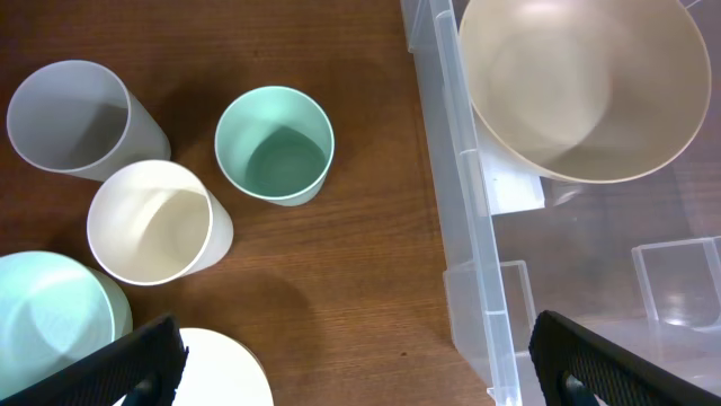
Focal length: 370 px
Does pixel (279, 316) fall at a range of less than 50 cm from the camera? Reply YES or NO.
YES
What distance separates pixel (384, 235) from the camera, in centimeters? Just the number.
31.5
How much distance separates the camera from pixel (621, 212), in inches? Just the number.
12.9
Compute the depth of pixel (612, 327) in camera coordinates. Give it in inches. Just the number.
12.1
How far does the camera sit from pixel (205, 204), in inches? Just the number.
12.0
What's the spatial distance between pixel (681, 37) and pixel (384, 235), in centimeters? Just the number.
29.4
